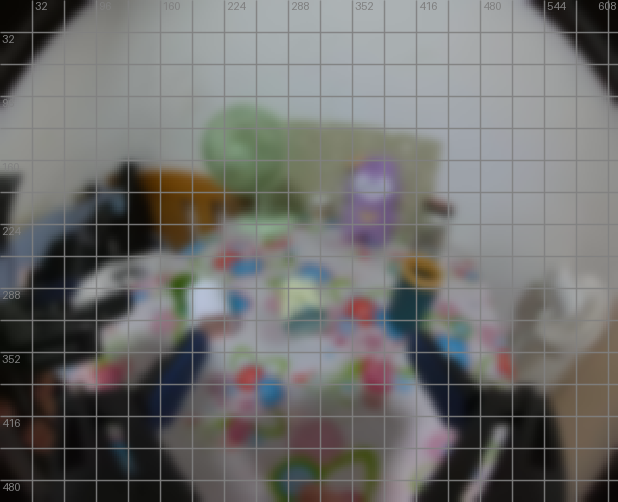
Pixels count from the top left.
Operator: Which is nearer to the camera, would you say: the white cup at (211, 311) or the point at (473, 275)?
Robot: the white cup at (211, 311)
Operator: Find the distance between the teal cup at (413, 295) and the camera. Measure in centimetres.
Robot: ~29.5 centimeters
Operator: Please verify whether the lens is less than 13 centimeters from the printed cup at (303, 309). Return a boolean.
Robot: false
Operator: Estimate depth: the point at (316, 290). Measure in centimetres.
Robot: ~33.2 centimeters
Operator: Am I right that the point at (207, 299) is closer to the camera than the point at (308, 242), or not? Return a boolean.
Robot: true
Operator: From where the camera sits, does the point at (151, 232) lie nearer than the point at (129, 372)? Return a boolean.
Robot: false
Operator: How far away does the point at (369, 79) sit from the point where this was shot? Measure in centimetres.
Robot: ~46.0 centimeters
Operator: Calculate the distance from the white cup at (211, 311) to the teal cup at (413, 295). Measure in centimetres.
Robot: ~26.8 centimeters
